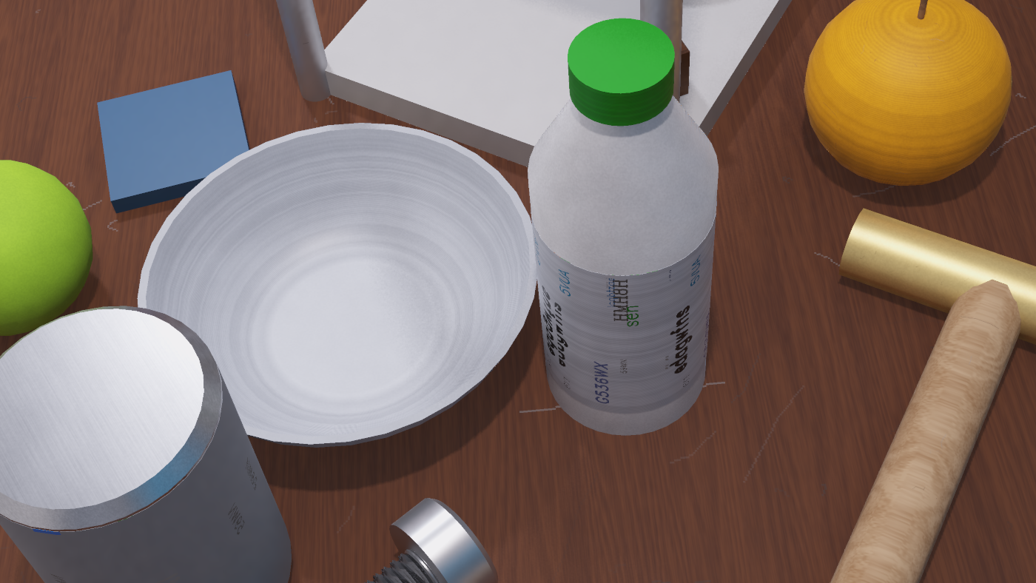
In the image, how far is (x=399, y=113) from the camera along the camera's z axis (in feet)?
1.988

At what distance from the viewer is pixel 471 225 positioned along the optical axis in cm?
54.7

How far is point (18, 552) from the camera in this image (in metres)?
0.498

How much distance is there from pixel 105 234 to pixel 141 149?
0.135ft

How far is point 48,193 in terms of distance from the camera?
0.527 m

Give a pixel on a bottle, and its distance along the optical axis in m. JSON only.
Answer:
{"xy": [624, 235], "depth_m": 0.420}

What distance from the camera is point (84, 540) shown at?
386 millimetres

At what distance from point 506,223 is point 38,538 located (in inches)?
8.35

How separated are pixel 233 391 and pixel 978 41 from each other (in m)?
0.299

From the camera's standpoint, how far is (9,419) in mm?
399

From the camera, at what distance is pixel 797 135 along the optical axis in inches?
23.19

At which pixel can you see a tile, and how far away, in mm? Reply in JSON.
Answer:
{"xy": [169, 139], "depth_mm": 601}

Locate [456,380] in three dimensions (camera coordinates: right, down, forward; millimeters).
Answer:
(-22, 32, 510)

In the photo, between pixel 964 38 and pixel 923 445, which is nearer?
pixel 923 445

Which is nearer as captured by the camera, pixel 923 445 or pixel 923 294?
pixel 923 445

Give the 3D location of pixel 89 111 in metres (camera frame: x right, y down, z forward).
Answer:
(-0.188, -0.079, 0.626)

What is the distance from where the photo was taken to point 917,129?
0.520 m

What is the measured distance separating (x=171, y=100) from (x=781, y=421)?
0.966 ft

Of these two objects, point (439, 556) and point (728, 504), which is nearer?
point (439, 556)
